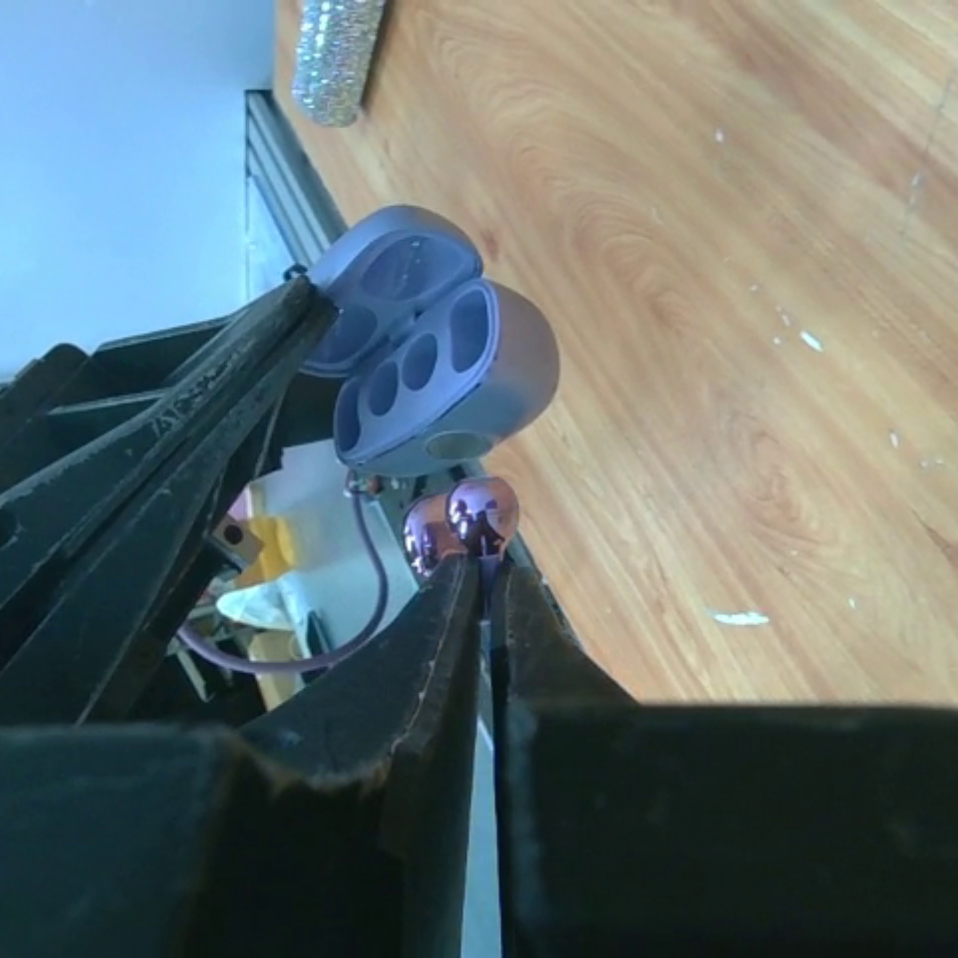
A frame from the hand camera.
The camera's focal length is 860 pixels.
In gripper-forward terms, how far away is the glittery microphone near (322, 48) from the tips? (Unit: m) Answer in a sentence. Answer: For the fingertips to be even with the glittery microphone near (322, 48), the arm must advance 0.382 m.
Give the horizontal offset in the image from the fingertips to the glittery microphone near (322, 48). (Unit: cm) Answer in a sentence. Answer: For the fingers to line up with the glittery microphone near (322, 48), the hand should shift 10.2 cm to the left.
